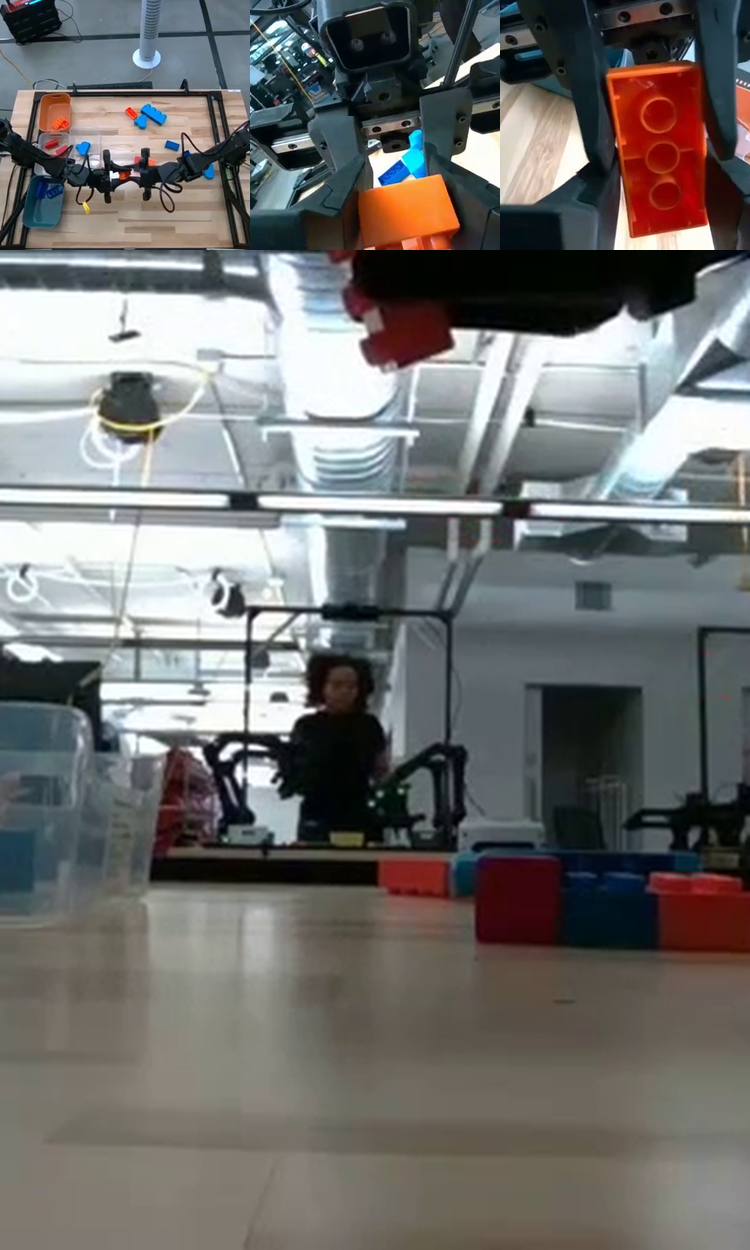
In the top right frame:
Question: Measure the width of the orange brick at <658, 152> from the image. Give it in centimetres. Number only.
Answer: 3.1

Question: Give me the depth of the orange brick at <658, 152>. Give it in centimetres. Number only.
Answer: 9.1

